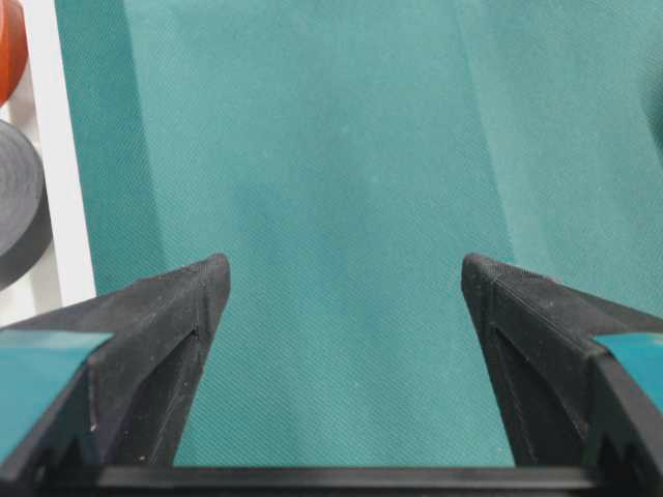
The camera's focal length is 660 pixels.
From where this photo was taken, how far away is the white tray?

221mm

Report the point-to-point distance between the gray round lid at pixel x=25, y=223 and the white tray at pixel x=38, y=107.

40mm

